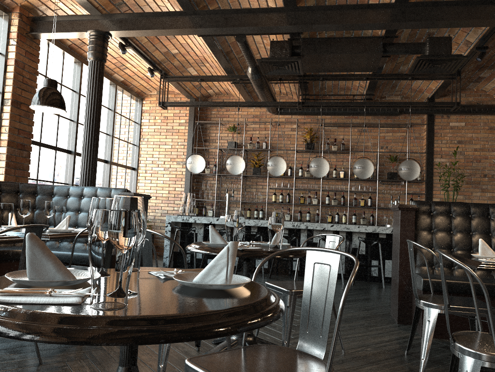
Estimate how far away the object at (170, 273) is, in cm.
144.4
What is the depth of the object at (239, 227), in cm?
315.1
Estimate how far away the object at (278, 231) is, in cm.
291.5
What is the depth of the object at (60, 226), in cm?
359.3
